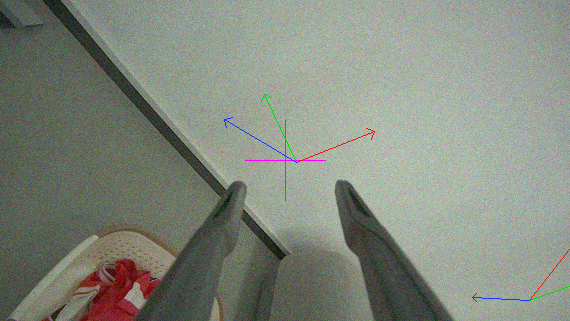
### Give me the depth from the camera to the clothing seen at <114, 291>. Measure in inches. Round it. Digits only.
14

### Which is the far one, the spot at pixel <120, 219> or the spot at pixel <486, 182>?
spot at pixel <486, 182>

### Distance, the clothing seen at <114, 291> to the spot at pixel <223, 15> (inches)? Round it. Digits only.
23

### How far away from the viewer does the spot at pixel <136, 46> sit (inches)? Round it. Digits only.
21

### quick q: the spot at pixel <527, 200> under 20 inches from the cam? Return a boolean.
false

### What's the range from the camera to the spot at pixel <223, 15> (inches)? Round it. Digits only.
19

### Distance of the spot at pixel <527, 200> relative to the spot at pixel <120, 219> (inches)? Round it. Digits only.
44

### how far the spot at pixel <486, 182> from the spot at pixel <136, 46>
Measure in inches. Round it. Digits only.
40

